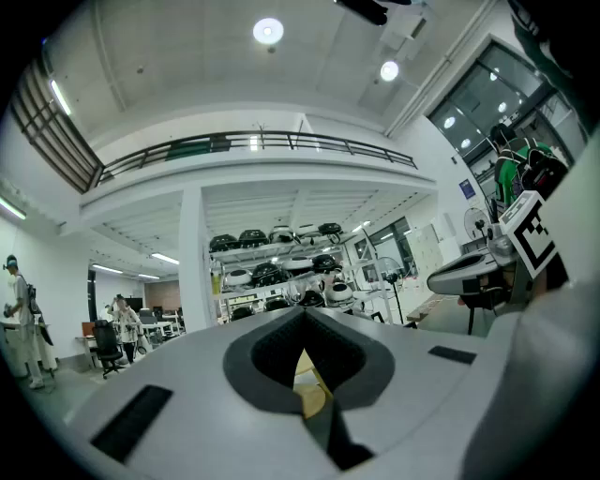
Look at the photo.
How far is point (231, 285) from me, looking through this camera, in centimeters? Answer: 126.8 cm, roughly.
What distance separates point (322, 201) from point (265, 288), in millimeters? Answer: About 2200 mm apart.
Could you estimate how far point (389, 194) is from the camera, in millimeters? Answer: Roughly 3276 mm.
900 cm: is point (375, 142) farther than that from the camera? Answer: no
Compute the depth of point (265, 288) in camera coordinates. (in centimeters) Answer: 132.3 cm from the camera.
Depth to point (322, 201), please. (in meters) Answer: Roughly 2.923 m from the viewpoint.
